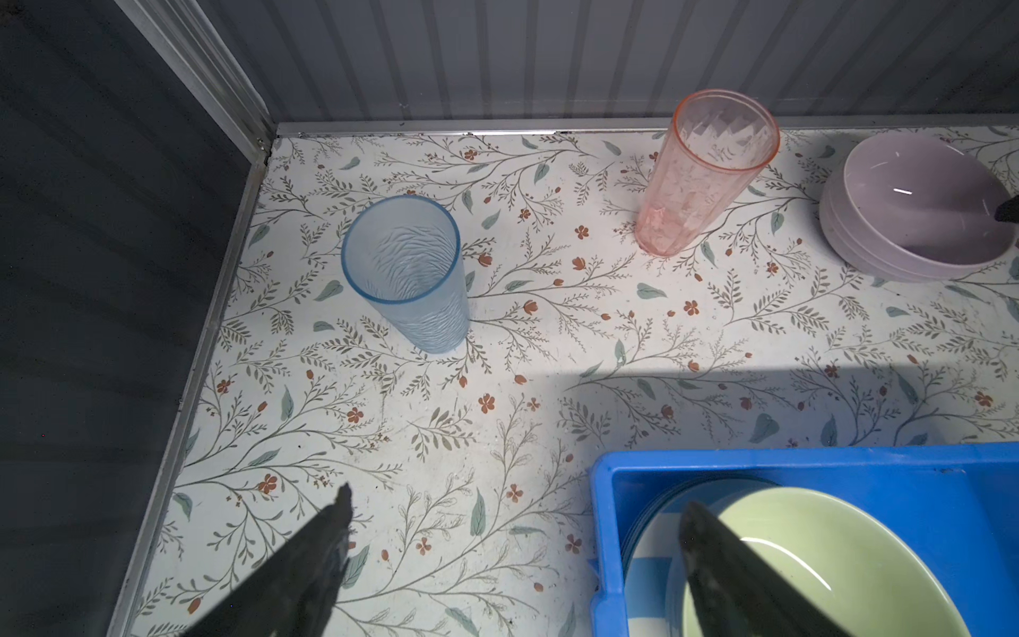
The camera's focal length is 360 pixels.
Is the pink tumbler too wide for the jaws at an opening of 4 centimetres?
Yes
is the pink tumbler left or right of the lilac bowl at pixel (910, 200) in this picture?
left
